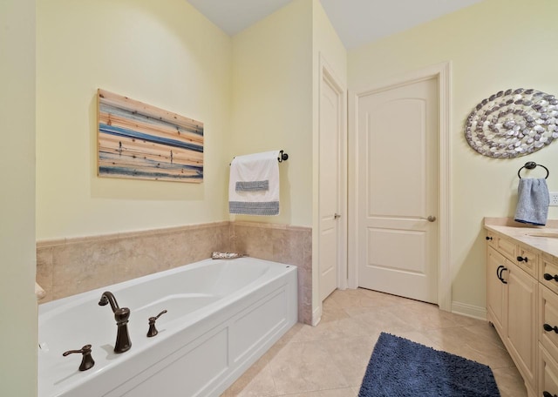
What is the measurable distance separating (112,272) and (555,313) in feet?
7.76

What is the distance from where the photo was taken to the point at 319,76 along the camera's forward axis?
199cm

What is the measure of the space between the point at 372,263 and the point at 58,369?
254cm

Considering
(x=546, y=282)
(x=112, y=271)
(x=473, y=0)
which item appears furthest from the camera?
(x=473, y=0)

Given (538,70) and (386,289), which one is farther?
(386,289)

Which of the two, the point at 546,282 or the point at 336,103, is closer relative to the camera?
the point at 546,282

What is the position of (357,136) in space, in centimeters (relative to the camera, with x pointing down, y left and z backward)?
(-71, -89, -262)

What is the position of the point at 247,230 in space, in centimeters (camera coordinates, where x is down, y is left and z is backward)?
(32, 32, -229)

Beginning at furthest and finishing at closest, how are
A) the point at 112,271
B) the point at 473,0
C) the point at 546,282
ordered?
the point at 473,0
the point at 112,271
the point at 546,282

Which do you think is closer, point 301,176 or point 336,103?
point 301,176

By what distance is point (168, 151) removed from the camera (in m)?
1.87

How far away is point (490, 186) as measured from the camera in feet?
6.37

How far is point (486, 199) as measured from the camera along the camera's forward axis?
1960mm

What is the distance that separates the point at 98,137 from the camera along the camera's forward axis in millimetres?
1500

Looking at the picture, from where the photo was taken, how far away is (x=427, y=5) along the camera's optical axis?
204cm

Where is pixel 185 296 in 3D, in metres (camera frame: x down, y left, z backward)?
(0.78, 0.75, -1.84)

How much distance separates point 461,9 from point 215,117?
2438 mm

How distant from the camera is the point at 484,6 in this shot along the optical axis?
198cm

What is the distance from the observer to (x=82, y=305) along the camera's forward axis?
1.33 m

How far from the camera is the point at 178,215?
1.98 metres

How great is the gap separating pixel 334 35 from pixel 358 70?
47 centimetres

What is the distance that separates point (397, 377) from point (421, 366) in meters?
0.21

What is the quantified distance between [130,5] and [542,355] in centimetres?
314
